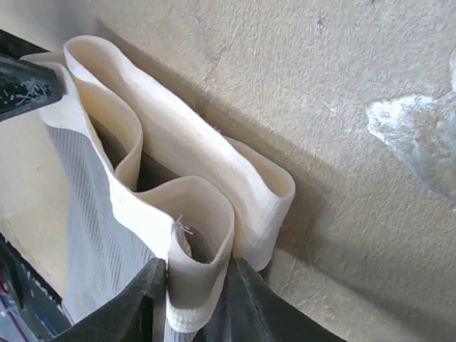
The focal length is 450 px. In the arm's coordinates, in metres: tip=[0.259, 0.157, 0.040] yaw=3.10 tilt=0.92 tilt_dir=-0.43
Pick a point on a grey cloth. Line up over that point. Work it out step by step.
Grey cloth: at (110, 254)
Spot straight below the gripper: (207, 260)
Error right in the picture ~ -0.100 m
Error up in the picture ~ -0.065 m
Picture right, in the arm's axes = (cos(yaw), sin(yaw)) = (cos(3.10), sin(3.10)) = (-0.999, 0.042)
Picture up, in the arm's axes = (-sin(yaw), cos(yaw)) = (-0.042, -0.999)
Move = error right * picture right + error up * picture up = -0.100 * (-0.999, 0.042) + (-0.065) * (-0.042, -0.999) = (0.103, 0.061) m
Target = tip + move = (0.259, 0.157) + (0.103, 0.061) = (0.362, 0.218) m
Length of the move = sqrt(0.103**2 + 0.061**2) = 0.120 m
Lined up before the move (within 0.02 m)? 0.120 >= 0.02, so no
